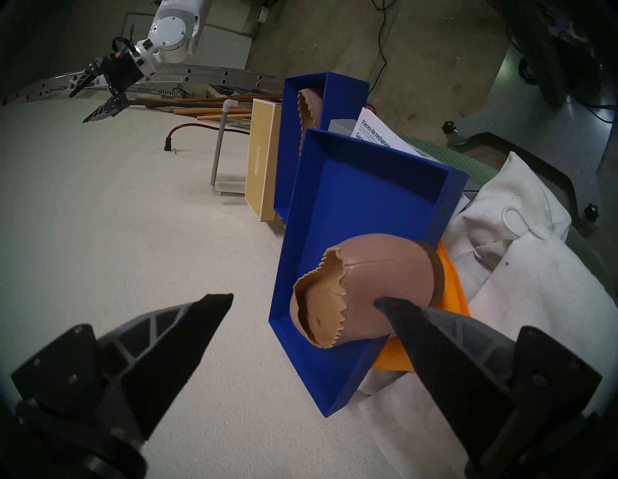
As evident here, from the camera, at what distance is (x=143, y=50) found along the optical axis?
0.39 m

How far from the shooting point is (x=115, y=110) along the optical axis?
430 millimetres

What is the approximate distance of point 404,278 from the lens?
0.453 ft

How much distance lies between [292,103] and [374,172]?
1.161 feet

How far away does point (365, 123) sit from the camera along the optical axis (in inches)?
9.25

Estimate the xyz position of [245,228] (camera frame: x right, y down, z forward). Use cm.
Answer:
(-18.0, -2.8, 67.2)

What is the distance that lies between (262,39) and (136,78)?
147.45 inches

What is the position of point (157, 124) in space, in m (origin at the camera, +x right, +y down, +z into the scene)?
(-0.856, -0.644, 1.211)

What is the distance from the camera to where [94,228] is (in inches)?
18.60

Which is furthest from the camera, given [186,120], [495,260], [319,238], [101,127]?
[186,120]

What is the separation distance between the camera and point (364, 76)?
1532 mm

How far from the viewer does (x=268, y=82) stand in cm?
200.5

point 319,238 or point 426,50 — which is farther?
point 426,50

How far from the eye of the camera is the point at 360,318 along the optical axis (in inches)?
5.67

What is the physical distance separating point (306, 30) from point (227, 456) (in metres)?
3.06

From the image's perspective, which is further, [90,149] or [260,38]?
[260,38]

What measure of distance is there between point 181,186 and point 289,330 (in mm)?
635

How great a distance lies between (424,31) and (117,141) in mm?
1700

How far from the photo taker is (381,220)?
22.0 cm

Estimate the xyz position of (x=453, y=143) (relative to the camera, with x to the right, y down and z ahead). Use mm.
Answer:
(699, -454, 1047)

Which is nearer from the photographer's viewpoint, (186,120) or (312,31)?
(186,120)

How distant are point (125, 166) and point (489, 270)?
1016 mm

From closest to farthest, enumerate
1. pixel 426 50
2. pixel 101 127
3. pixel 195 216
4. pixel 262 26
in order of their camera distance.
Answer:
pixel 195 216
pixel 101 127
pixel 426 50
pixel 262 26
